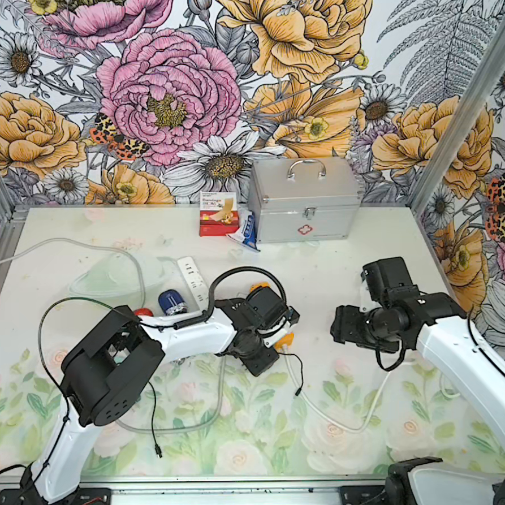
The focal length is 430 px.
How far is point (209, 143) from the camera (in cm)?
111.5
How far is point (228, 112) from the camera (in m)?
1.04
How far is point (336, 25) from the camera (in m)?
0.90
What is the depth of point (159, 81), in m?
0.98
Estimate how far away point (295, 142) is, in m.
1.11
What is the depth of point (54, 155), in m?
1.14
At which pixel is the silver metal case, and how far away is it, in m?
(312, 197), 1.049 m
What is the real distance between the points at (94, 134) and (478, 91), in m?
0.91
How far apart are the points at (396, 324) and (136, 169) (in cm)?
79.4
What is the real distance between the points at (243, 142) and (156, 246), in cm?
35.6
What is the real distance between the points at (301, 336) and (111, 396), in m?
0.57
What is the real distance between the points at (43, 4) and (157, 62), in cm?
24.9
